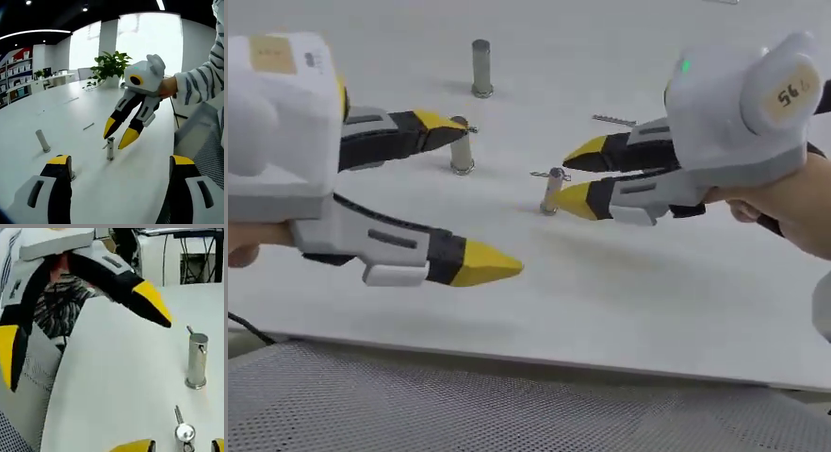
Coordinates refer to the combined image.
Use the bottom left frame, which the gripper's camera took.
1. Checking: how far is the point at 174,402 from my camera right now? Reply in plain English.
Depth: 19.5 cm.
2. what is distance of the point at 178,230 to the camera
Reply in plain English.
The camera is 49.0 cm from the point at 178,230.
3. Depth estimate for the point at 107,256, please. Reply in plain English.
Roughly 19.5 cm.
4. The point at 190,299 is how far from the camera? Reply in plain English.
That's 42.0 cm.
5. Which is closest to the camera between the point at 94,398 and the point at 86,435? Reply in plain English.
The point at 86,435 is in front.
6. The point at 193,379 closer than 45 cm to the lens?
yes
